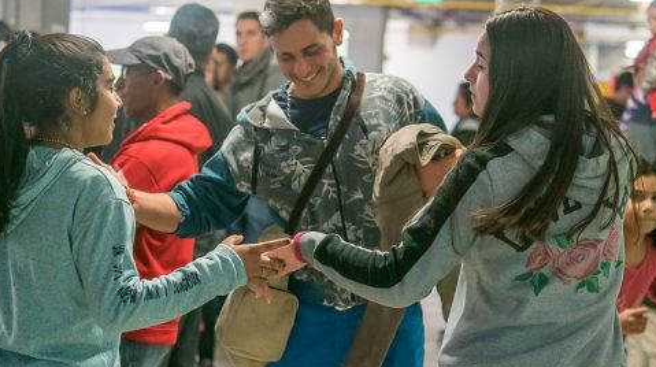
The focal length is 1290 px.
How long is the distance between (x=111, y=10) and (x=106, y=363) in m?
8.22

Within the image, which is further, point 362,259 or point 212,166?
point 212,166

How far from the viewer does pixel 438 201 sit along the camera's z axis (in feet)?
7.64

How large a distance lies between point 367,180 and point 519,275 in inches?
31.8

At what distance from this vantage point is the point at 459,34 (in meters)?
23.3

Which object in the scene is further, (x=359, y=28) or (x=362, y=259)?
(x=359, y=28)

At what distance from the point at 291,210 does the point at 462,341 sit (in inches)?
31.8

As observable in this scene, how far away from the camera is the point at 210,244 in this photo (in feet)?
18.9

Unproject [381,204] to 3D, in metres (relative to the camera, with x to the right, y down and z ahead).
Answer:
(0.12, 0.05, 2.96)

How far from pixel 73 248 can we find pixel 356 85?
1.04m

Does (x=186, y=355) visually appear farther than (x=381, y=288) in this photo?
Yes

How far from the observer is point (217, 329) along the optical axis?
3.17 meters

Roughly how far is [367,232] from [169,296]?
0.84m

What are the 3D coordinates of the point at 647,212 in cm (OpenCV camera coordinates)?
(106, 10, 431)

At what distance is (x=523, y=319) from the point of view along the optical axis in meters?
2.35

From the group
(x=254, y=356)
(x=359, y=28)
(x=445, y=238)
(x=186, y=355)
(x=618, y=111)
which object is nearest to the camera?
(x=445, y=238)

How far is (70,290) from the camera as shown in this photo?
7.61 feet

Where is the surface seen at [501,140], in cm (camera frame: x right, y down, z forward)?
(31, -8, 234)

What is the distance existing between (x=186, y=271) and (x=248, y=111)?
2.74 feet

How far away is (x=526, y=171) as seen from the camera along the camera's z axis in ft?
7.63

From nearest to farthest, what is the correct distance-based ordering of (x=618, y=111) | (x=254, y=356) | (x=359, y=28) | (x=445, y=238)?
(x=445, y=238) < (x=254, y=356) < (x=618, y=111) < (x=359, y=28)

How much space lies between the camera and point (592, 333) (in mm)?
2401

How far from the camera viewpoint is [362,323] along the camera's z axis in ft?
10.1
